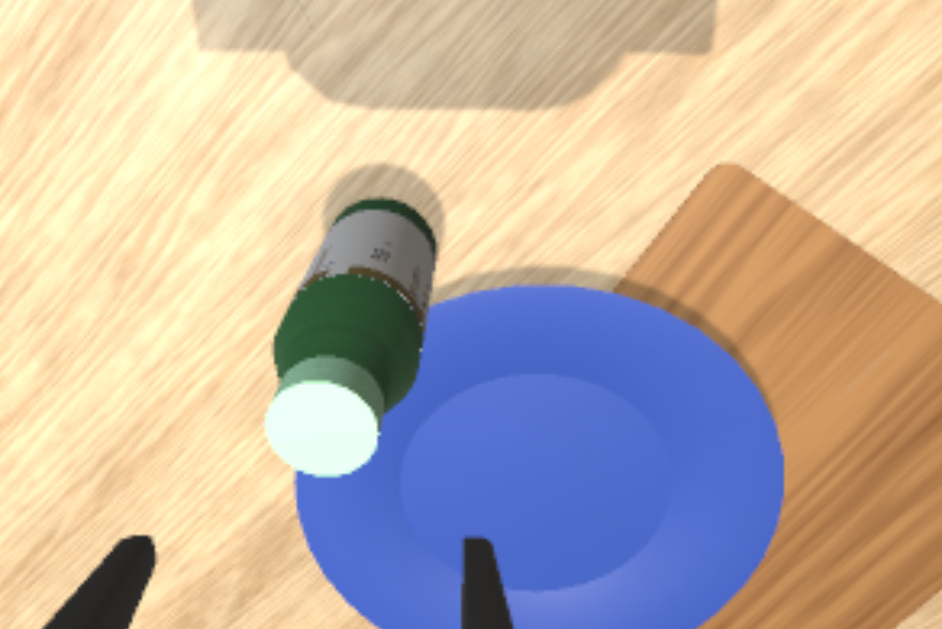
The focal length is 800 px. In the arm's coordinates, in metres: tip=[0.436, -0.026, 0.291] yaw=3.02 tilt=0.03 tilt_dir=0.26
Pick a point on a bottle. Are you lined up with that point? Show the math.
Bottle: pixel (353, 337)
Going straight down, the gripper lands at: (414, 187)
Offset right in the picture ≈ -0.009 m
Offset up in the picture ≈ -0.011 m
Picture right, in the arm's axes = (cos(yaw), sin(yaw)) = (cos(3.02), sin(3.02)) = (-0.993, 0.121)
Picture up, in the arm's axes = (-sin(yaw), cos(yaw)) = (-0.121, -0.993)
Move = offset right × picture right + offset up × picture up = -0.009 × (-0.993, 0.121) + (-0.011) × (-0.121, -0.993) = (0.010, 0.010) m
Target = tip + move = (0.436, -0.026) + (0.010, 0.010) = (0.446, -0.016) m
Distance to move = √(0.010² + 0.010²) = 0.014 m
Lined up (within 0.02 m)? 0.014 < 0.02, so yes
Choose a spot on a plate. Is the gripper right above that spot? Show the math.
Plate: pixel (562, 475)
Going straight down, the gripper lands at: (414, 187)
Offset right in the picture ≈ 0.065 m
Offset up in the picture ≈ -0.135 m
Picture right, in the arm's axes = (cos(yaw), sin(yaw)) = (cos(3.02), sin(3.02)) = (-0.993, 0.121)
Picture up, in the arm's axes = (-sin(yaw), cos(yaw)) = (-0.121, -0.993)
Move = offset right × picture right + offset up × picture up = 0.065 × (-0.993, 0.121) + (-0.135) × (-0.121, -0.993) = (-0.048, 0.142) m
Target = tip + move = (0.436, -0.026) + (-0.048, 0.142) = (0.388, 0.116) m
Distance to move = √((-0.048)² + 0.142²) = 0.150 m
Lined up (within 0.02 m)? 0.150 ≥ 0.02, so no
